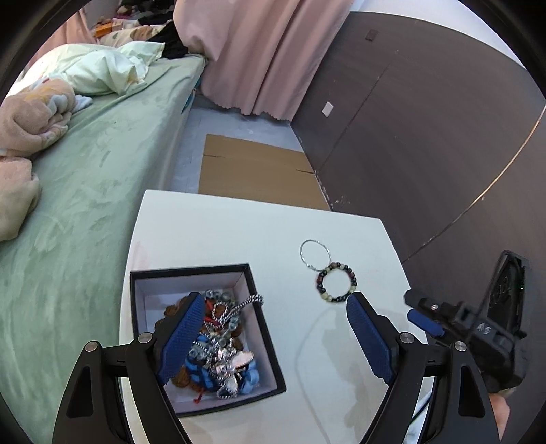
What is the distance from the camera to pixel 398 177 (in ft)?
2.301

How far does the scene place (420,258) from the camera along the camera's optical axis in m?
0.604

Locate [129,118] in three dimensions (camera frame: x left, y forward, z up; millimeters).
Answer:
(324, 330, 268)

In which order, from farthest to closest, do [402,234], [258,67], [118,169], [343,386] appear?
1. [258,67]
2. [402,234]
3. [118,169]
4. [343,386]

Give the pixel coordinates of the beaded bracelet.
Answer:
(336, 281)

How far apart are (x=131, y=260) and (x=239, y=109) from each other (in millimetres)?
1610

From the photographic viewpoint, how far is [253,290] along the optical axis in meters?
0.173

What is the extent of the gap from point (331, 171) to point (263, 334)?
1.098 metres

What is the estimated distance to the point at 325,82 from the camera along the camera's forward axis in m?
1.120

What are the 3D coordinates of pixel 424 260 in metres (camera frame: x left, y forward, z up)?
(-0.518, 0.592, -0.078)

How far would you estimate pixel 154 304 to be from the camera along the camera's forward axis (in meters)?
0.176

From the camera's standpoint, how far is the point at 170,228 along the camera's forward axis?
0.762 ft

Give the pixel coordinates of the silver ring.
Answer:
(314, 254)

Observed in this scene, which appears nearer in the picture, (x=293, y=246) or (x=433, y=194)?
(x=293, y=246)

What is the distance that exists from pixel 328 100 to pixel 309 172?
20.49 inches

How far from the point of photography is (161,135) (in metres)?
0.367

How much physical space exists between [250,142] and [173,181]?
60.8 cm

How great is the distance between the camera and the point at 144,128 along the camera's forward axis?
329 millimetres
